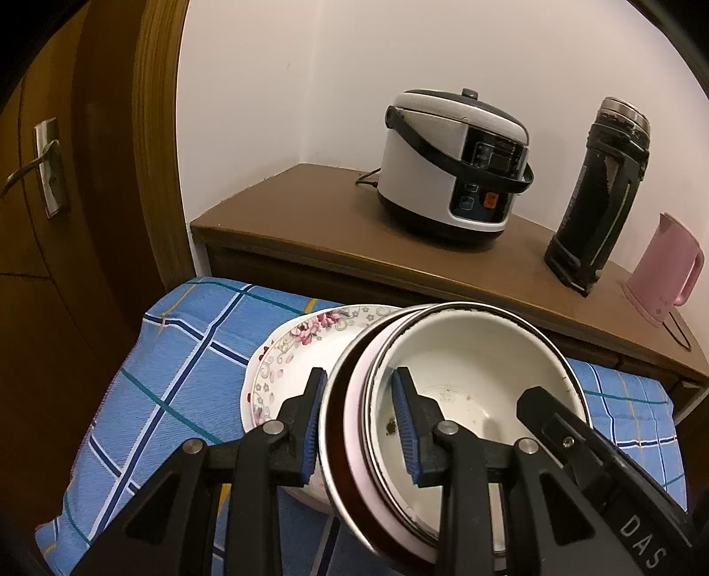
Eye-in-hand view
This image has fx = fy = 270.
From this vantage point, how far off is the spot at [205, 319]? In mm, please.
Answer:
252
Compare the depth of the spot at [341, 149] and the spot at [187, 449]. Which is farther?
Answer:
spot at [341, 149]
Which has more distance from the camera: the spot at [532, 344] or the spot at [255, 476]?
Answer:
spot at [532, 344]
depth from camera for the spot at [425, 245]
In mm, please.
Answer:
349
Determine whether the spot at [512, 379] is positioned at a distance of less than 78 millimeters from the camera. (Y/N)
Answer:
N.
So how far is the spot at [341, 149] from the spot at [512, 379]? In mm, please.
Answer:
638
